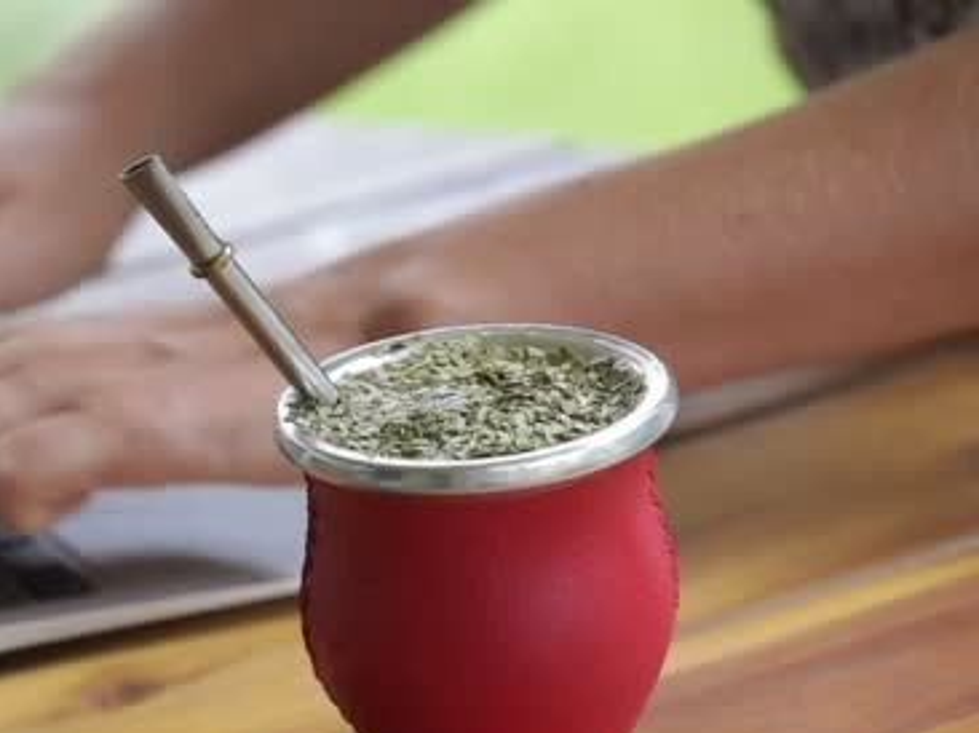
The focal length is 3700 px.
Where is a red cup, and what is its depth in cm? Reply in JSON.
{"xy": [493, 597], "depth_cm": 76.3}
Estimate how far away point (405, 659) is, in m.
0.773
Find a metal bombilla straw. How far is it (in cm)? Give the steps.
Pixel: (226, 276)
Opposite edges: (135, 164), (330, 402)
Span in pixels = √((330 − 135)² + (402 − 164)²) = 308 px
Physical span ≈ 6.5 cm
Distance from the camera = focal length × physical span / span in pixels = 3700 × 6.5 / 308 = 78.1 cm
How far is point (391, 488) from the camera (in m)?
0.755
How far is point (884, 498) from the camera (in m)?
0.932
